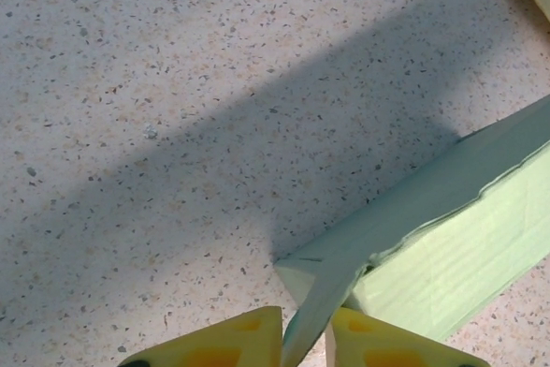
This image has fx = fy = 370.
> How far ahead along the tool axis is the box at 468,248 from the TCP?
approximately 0.030 meters
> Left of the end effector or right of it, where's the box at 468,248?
right
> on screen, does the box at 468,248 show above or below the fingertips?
above
